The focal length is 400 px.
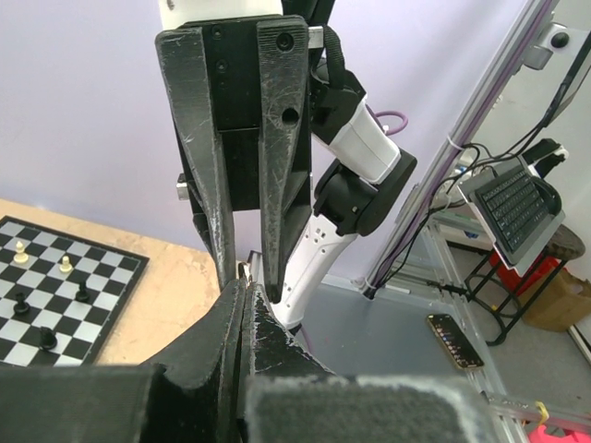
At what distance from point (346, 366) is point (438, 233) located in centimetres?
72.0

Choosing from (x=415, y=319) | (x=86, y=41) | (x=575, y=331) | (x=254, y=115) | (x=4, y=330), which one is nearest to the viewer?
(x=254, y=115)

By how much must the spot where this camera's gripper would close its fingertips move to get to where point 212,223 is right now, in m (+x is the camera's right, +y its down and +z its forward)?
(-0.017, -0.025, 0.022)

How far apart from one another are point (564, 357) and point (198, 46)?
114.33 inches

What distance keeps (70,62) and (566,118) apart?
2.704 meters

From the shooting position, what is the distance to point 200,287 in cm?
84.4

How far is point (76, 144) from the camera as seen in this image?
0.814 meters

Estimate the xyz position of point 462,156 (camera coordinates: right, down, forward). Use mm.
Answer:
(323, -127, 796)

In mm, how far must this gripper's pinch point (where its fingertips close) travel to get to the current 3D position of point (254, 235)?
792

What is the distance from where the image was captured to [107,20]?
0.681 m

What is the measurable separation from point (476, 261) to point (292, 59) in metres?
2.866

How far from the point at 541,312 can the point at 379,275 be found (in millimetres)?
2043

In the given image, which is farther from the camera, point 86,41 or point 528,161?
point 528,161

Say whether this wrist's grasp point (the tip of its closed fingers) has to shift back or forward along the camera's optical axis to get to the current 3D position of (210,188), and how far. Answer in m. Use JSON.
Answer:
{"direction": "forward", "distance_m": 0.025}

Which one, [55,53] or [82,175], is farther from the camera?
[82,175]

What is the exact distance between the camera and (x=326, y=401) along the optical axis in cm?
3.2

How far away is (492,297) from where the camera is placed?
2529mm

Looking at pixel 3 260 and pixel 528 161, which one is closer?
pixel 3 260

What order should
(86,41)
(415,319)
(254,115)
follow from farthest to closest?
(415,319) > (86,41) > (254,115)

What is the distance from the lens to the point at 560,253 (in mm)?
1956

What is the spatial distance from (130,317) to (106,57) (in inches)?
19.26

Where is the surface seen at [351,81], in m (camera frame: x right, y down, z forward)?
(0.047, -0.119, 0.341)

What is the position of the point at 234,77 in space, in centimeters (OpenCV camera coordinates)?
(-2.9, -6.7, 18.5)

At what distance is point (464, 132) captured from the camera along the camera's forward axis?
751mm

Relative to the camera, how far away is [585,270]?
2626mm

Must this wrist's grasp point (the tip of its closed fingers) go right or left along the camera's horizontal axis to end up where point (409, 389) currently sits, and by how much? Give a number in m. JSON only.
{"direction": "right", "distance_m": 0.028}

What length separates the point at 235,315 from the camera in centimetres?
10.6
